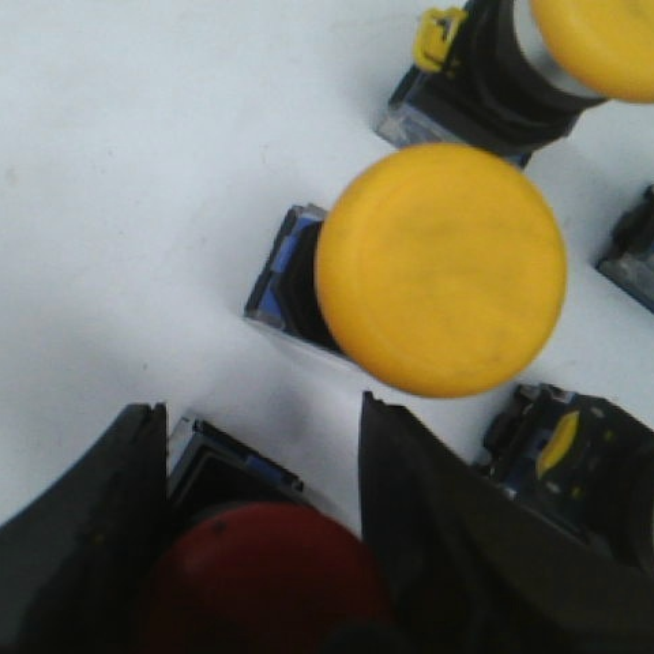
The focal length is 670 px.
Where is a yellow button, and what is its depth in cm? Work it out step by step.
Pixel: (442, 248)
Edges: (440, 143), (440, 395)
Apparent span = 395 - 143 = 252 px
True span: about 3.7 cm
Distance = focal length * true span / apparent span = 670 * 3.7 / 252 = 9.8 cm
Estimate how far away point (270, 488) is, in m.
0.140
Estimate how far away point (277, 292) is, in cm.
14.0
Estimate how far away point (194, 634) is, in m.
0.093
